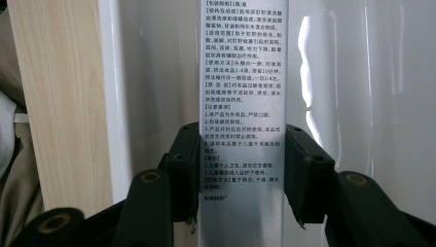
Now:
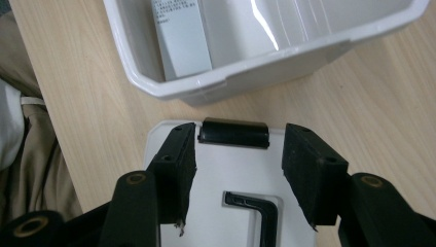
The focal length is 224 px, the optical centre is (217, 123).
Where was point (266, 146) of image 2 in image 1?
out of view
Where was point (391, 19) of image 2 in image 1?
out of view
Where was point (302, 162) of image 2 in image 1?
on the gripper
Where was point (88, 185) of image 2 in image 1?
out of view
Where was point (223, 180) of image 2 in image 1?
out of view
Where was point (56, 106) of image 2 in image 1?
[47, 164]
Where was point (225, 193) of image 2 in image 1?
out of view
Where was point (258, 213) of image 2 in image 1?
out of view
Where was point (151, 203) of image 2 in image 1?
on the gripper
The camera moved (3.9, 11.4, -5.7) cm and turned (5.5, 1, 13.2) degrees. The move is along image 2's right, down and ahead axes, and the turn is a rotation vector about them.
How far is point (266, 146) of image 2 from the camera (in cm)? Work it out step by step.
In image 1: out of view, so can't triangulate
Estimated depth ≈ 21.9 cm
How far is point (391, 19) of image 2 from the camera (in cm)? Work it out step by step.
In image 1: out of view, so can't triangulate
Estimated depth ≈ 12.1 cm
